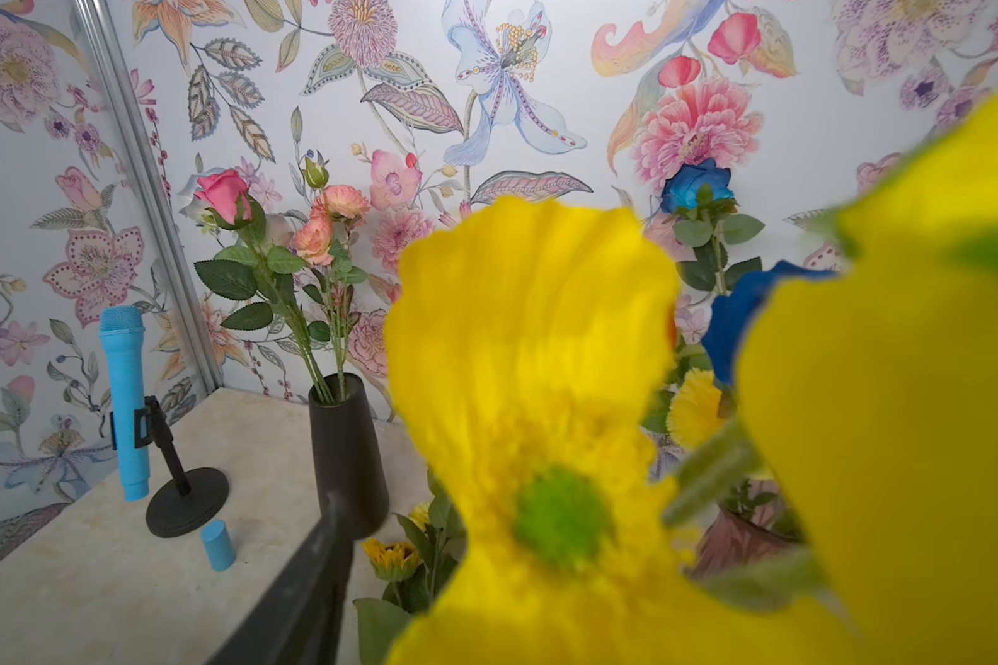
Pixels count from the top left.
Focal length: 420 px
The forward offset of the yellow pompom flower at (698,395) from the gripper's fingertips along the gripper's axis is 179 millimetres.
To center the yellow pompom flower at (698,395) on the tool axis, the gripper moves 172 millimetres right and 107 millimetres down.
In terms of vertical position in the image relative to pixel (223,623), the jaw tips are further up.
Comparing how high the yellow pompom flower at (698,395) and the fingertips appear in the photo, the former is higher.
